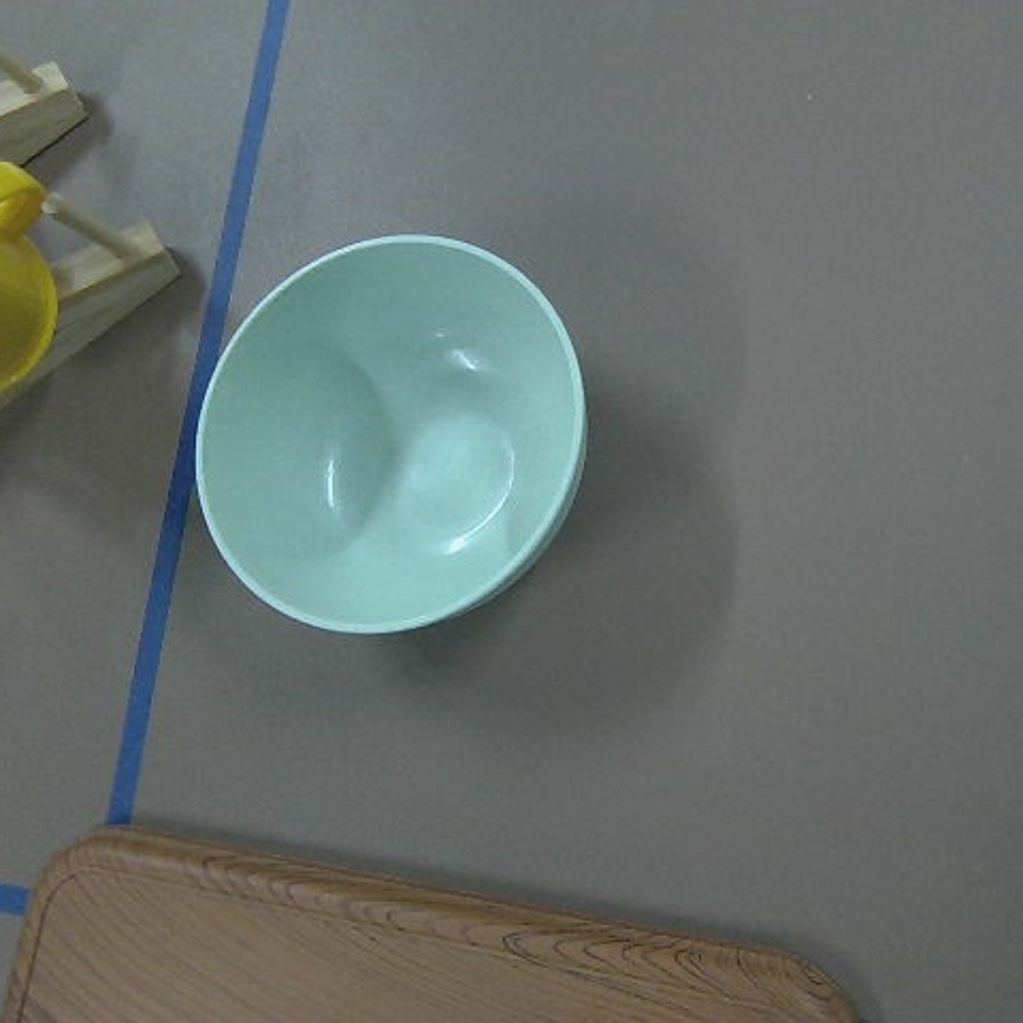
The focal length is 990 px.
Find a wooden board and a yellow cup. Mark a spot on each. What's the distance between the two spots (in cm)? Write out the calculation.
Wooden board: at (150, 928), depth ≈ 34.7 cm
Yellow cup: at (11, 278), depth ≈ 34.8 cm
Difference in the image plane ≈ 23.4 cm
Depth difference = 34.8 − 34.7 = 0.1 cm
Straight-line distance = √(difference in the image plane² + depth difference²) = √(23.4² + 0.1²) = 23.4 cm
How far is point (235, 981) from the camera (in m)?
0.337
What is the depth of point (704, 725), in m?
0.337
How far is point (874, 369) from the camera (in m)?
0.354
